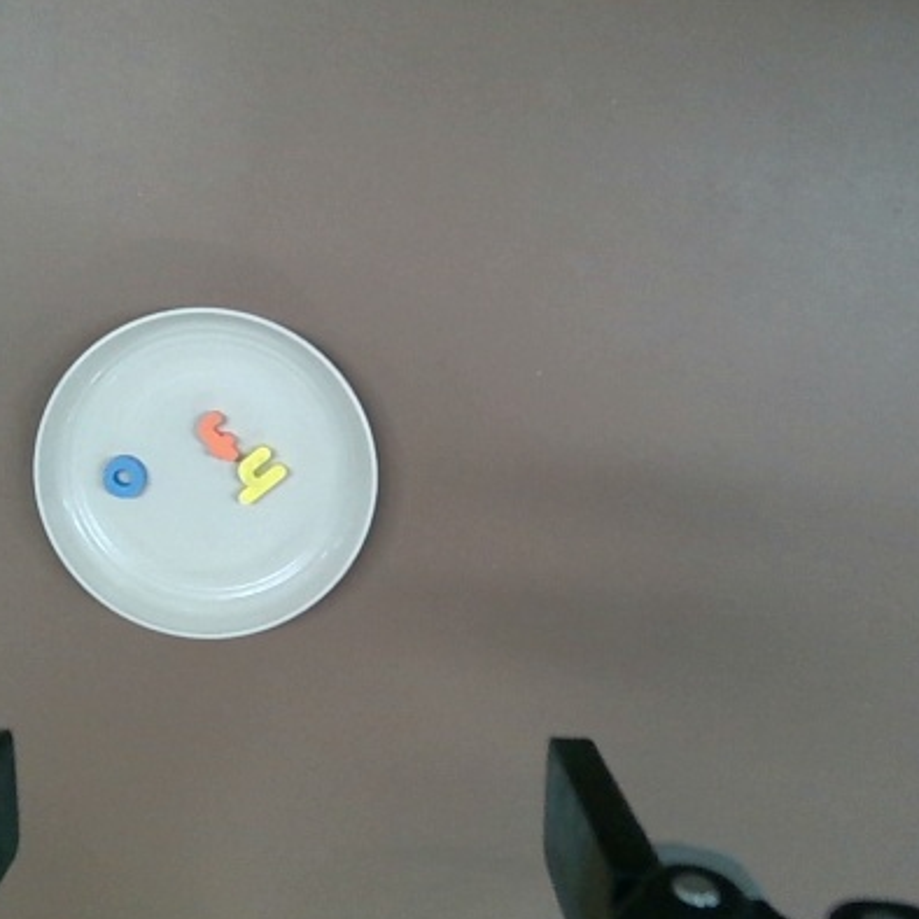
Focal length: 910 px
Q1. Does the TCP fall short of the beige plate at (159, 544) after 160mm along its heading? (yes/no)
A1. yes

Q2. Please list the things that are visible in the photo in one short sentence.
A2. The photo shows a round plate holding three small letter-like pieces, with parts of a dark gripper at the lower edge.

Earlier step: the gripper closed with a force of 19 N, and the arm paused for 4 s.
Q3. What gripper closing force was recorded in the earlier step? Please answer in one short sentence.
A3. The recorded gripper closing force was 19 N.

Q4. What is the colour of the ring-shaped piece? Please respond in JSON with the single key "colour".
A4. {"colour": "blue"}

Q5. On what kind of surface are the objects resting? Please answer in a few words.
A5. A plain brownish-grey surface

